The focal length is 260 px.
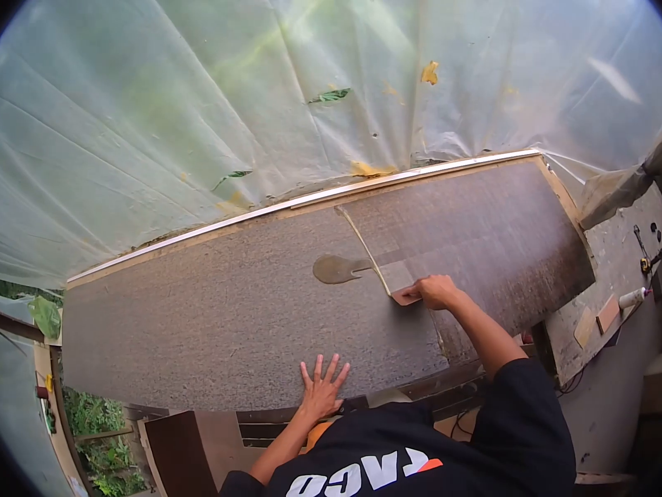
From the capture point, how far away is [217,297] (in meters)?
0.704

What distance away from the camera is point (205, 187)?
2.029 ft

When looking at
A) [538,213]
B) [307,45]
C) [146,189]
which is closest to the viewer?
[307,45]

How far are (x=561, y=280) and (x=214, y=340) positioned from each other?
1.083m

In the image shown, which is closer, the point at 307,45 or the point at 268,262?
the point at 307,45

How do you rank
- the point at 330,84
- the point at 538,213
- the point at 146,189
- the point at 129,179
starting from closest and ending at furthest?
the point at 330,84
the point at 129,179
the point at 146,189
the point at 538,213

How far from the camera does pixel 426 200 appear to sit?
72.9 cm

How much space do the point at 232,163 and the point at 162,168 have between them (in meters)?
0.181

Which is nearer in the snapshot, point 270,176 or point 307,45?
point 307,45

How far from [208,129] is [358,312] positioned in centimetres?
55.3

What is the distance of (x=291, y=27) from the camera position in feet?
0.881

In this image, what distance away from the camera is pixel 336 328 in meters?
0.629

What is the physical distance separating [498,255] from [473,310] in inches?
12.74

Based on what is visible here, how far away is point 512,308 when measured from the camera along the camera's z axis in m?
0.568

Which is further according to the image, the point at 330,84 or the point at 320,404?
the point at 320,404

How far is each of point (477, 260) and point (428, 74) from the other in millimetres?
510

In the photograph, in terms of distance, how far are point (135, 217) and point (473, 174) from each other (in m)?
1.161

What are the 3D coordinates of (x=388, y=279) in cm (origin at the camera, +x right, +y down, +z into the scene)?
(15.1, 8.2, 66.1)

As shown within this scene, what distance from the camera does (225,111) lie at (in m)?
0.391

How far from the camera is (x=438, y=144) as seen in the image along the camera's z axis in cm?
73.0

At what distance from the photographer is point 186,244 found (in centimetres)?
79.5

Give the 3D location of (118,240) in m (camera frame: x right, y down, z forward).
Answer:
(-0.847, -0.020, 0.751)

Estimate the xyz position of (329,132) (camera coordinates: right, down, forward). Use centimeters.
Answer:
(-0.5, -26.9, 55.1)
